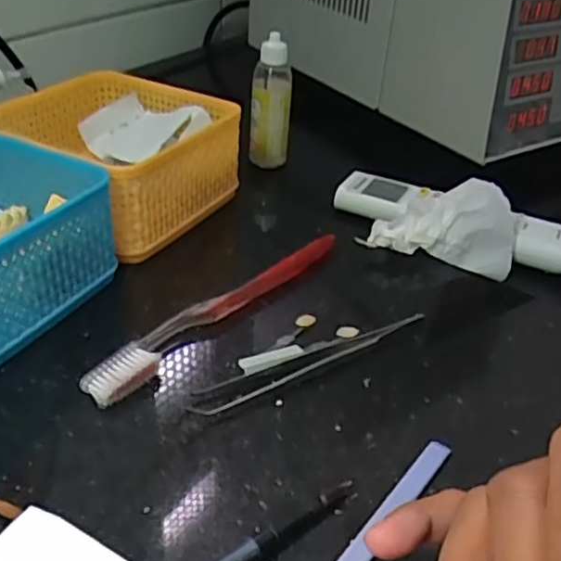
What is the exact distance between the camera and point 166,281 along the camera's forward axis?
1.311ft

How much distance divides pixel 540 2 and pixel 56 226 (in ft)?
1.343

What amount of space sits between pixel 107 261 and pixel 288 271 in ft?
0.344

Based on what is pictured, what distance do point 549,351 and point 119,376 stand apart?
0.735ft

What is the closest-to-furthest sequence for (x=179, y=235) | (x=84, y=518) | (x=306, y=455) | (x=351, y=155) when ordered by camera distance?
(x=84, y=518) < (x=306, y=455) < (x=179, y=235) < (x=351, y=155)

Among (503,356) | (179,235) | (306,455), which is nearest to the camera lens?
(306,455)

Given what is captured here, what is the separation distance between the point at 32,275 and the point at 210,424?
0.114m

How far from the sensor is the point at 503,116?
0.534 m

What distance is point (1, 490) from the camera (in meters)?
0.260

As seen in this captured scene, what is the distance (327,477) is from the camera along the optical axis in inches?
10.88

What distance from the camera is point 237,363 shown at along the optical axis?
1.059ft

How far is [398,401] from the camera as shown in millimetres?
315

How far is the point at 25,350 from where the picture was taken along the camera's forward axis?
326mm

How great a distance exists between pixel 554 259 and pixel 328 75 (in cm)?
31.0

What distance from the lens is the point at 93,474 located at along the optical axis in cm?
27.1

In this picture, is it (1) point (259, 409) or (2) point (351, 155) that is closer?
(1) point (259, 409)

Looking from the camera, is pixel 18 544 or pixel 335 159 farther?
pixel 335 159

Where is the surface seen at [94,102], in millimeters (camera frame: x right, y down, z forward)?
(-141, -134, 497)

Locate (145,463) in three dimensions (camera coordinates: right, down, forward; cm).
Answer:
(-5.7, 7.7, 27.6)

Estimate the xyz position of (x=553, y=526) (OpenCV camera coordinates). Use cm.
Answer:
(6.2, 5.6, 14.8)

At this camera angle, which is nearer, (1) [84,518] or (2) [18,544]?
(2) [18,544]

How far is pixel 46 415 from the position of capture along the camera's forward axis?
0.296m

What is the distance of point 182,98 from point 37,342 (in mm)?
218
